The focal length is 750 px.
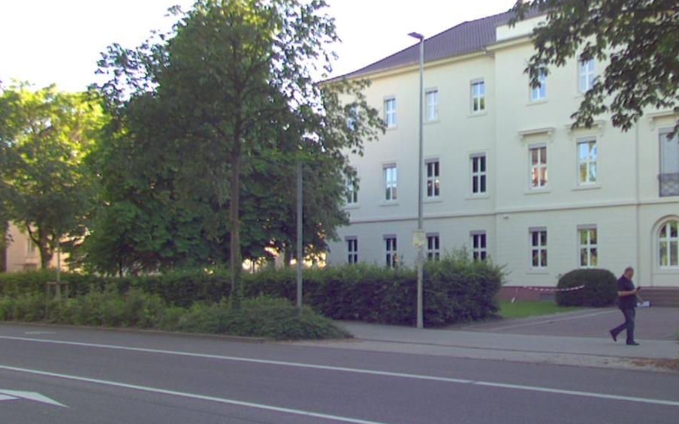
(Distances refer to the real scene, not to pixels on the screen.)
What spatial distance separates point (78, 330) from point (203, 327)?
5.22 metres

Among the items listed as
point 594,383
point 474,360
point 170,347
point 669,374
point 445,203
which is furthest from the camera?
point 445,203

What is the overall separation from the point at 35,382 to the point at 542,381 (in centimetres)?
715

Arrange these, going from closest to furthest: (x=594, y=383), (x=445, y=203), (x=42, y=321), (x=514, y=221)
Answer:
1. (x=594, y=383)
2. (x=42, y=321)
3. (x=514, y=221)
4. (x=445, y=203)

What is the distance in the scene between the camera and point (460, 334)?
20810mm

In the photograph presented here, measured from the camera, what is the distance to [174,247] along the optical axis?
32.7 metres

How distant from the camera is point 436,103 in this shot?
41.7m

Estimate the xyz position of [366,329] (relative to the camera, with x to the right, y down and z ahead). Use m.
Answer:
(0.80, 3.34, 21.80)

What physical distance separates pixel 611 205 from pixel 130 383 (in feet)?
92.8

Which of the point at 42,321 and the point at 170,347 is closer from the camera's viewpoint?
the point at 170,347

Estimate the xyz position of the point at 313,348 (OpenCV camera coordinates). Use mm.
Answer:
(-558, 2945, 16494)

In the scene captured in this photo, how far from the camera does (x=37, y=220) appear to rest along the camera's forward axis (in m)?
25.4

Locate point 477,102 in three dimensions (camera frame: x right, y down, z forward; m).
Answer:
(7.46, -5.71, 40.31)

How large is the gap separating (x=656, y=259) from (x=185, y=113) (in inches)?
870

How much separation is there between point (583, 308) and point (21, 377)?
23109 mm

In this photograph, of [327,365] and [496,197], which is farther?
[496,197]

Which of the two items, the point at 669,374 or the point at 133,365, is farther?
the point at 133,365

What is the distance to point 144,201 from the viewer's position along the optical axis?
110ft

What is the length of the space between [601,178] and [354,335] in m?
19.9

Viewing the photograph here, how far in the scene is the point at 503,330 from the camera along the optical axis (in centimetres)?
2172

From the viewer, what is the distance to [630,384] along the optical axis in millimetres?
10183

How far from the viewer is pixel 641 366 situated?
12.4m

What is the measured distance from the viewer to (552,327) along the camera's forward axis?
22.4 meters
